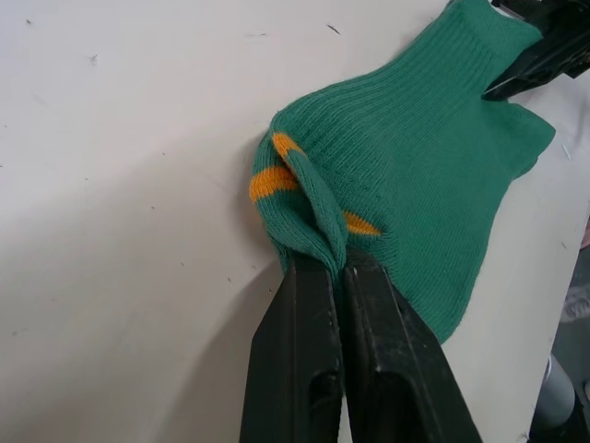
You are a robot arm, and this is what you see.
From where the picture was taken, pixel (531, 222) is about 18.1 cm away.
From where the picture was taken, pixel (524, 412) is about 12.0 cm away.
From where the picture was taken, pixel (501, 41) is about 18.1 cm away.
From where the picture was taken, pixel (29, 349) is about 6.9 cm away.
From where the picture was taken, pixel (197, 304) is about 8.7 cm away.
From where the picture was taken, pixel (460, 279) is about 12.6 cm away.
